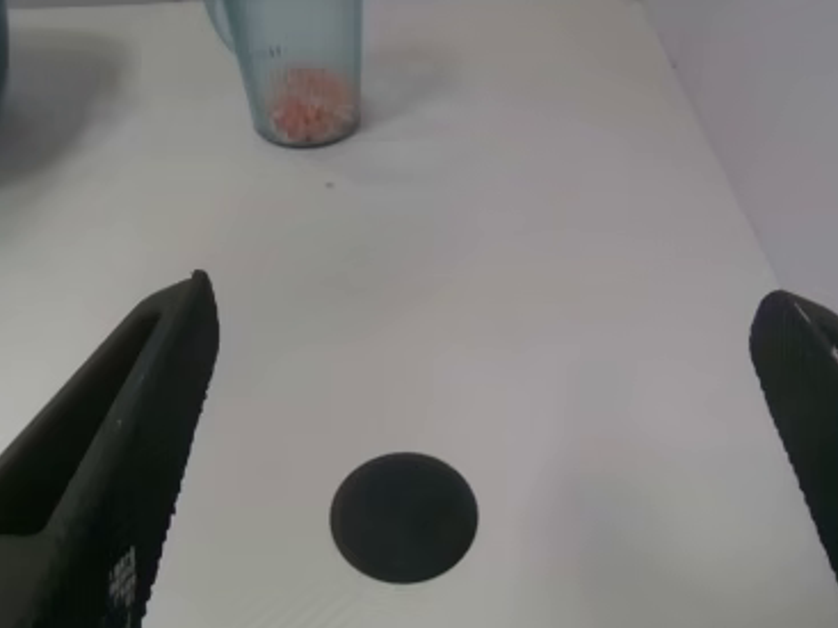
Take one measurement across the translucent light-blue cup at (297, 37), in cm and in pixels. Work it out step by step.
Real size ≈ 8.2 cm
Endpoints: (222, 37), (359, 37)
Size in pixels = 359 - 222 = 137 px
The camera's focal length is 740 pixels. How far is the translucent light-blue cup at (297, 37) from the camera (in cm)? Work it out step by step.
Depth = focal length * real size / size in pixels = 740 * 8.2 / 137 = 44.3 cm
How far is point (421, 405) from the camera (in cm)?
33.3
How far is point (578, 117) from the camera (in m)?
0.503
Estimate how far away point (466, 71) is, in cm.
54.5
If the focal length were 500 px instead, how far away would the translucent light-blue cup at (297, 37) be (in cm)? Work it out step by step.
Depth = focal length * real size / size in pixels = 500 * 8.2 / 137 = 29.9 cm
